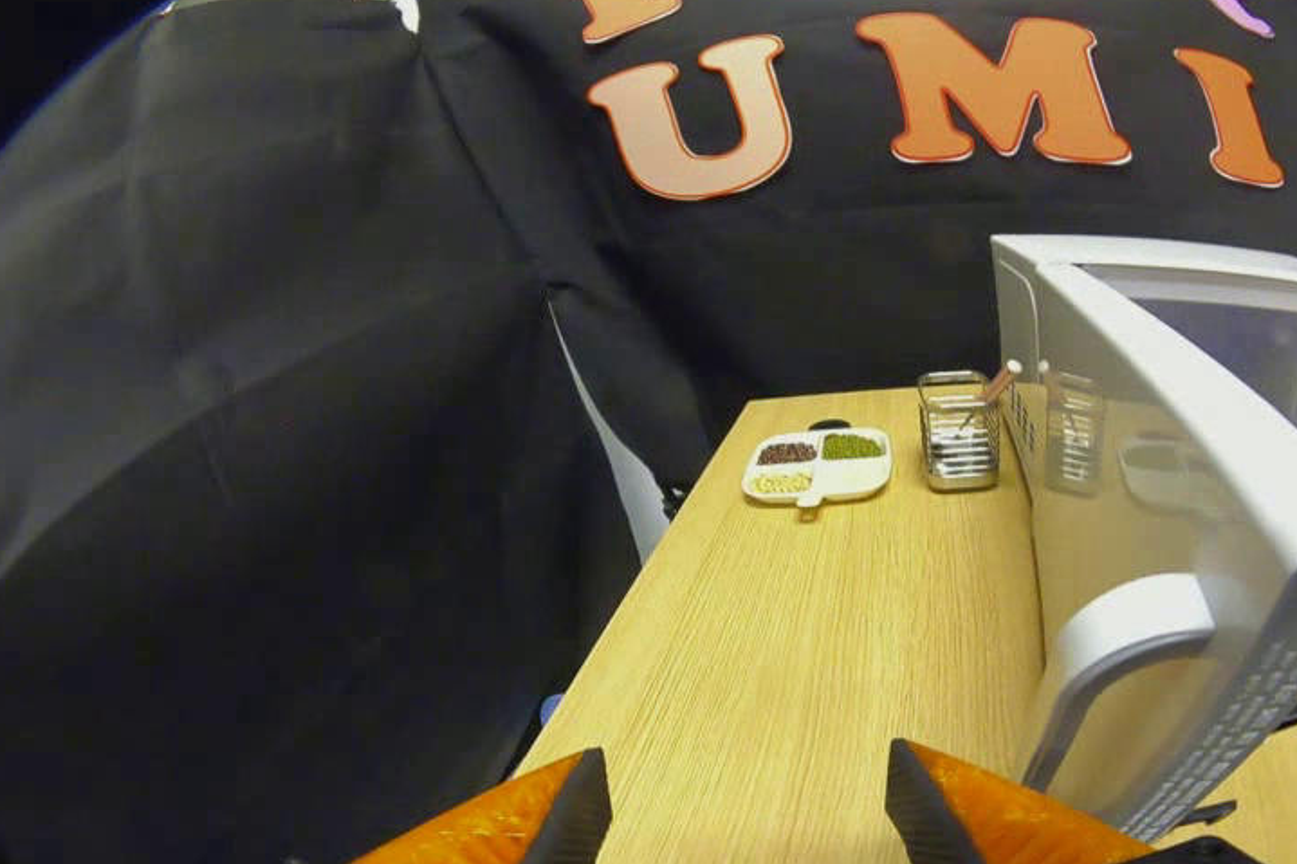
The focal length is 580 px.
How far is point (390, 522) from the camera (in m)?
0.654
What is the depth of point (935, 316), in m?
0.799
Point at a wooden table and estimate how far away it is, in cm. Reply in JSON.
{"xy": [819, 650], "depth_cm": 40.5}
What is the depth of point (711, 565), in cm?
52.7
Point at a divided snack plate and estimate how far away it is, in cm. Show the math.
Pixel: (819, 464)
Edge pixels: (742, 483), (892, 452)
Size in pixels = sqrt((892 - 742)**2 + (483 - 452)**2) = 153 px
Real size ~ 17.7 cm
Distance = focal length * real size / size in pixels = 580 * 17.7 / 153 = 67.1 cm
